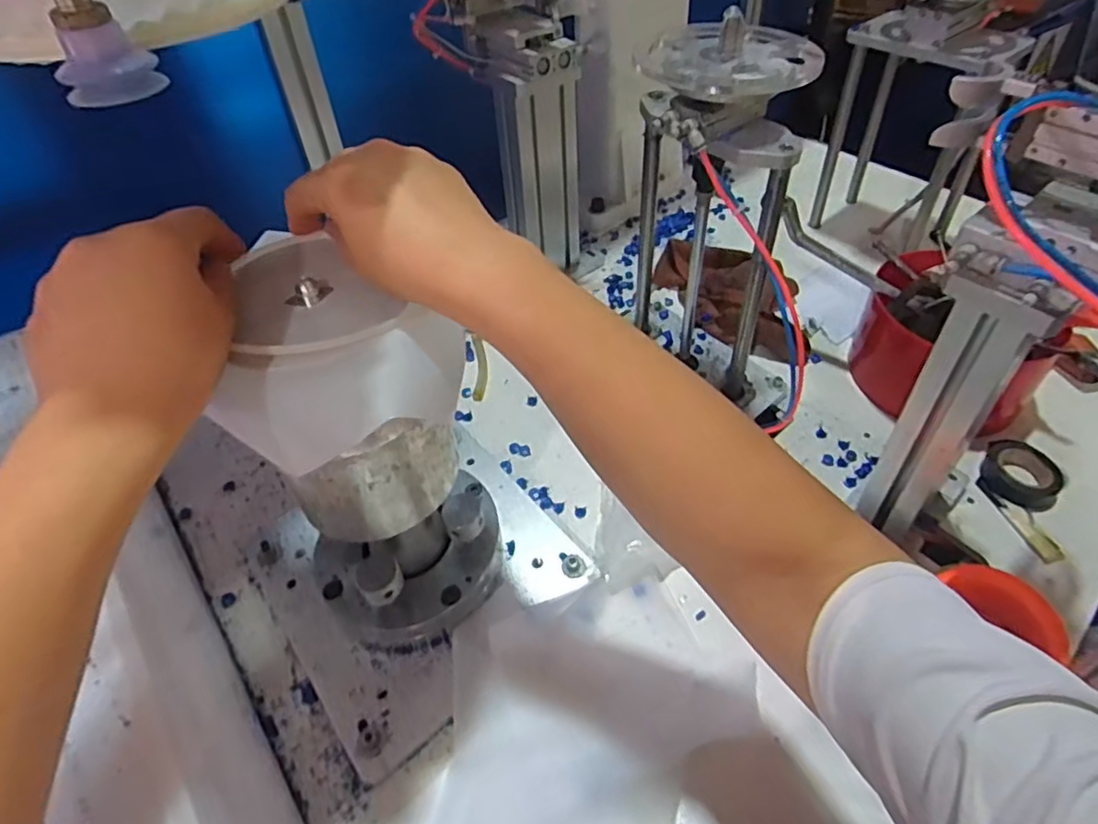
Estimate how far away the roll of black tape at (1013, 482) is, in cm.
58.2
